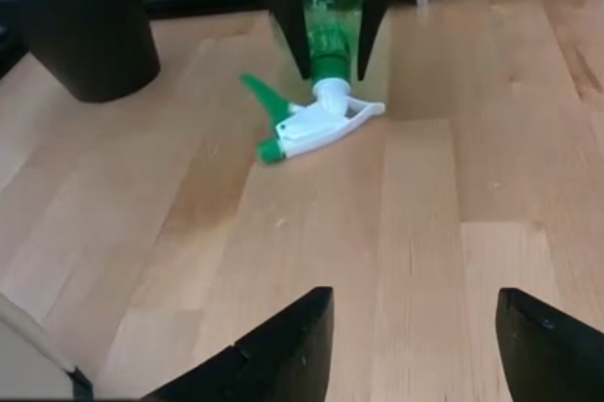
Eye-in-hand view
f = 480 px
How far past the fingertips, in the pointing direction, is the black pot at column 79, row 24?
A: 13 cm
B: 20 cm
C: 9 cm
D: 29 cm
D
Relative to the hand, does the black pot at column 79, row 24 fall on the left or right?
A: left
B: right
A
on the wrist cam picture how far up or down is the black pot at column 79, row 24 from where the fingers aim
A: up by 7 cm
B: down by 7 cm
A
